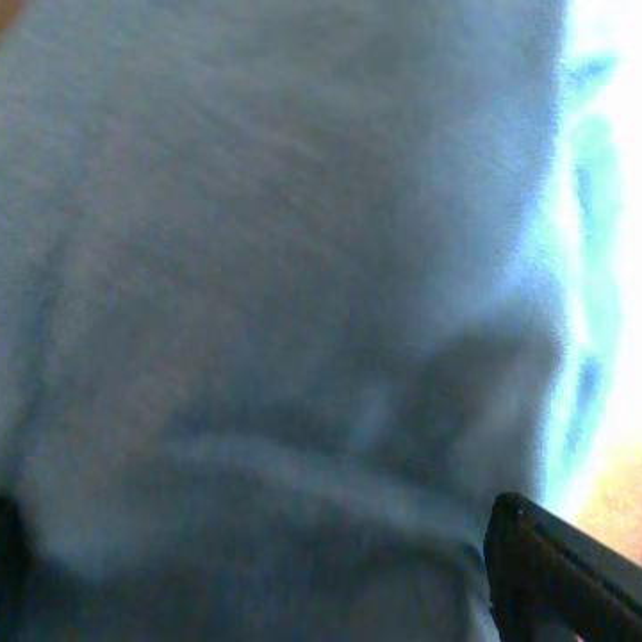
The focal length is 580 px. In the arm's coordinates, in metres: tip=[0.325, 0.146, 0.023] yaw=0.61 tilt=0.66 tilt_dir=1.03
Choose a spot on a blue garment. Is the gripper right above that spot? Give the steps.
Blue garment: pixel (213, 318)
Spot straight below the gripper: (197, 497)
Error right in the picture ≈ 0.007 m
Error up in the picture ≈ 0.031 m
Picture right, in the arm's axes = (cos(yaw), sin(yaw)) = (cos(0.61), sin(0.61)) = (0.820, 0.573)
Picture up, in the arm's axes = (-sin(yaw), cos(yaw)) = (-0.573, 0.820)
Move = error right * picture right + error up * picture up = 0.007 * (0.820, 0.573) + 0.031 * (-0.573, 0.820) = (-0.012, 0.029) m
Goal = tip + move = (0.325, 0.146) + (-0.012, 0.029) = (0.313, 0.175) m
Distance to move = sqrt((-0.012)^2 + 0.029^2) = 0.031 m
Lined up (within 0.02 m)? 0.031 >= 0.02, so no
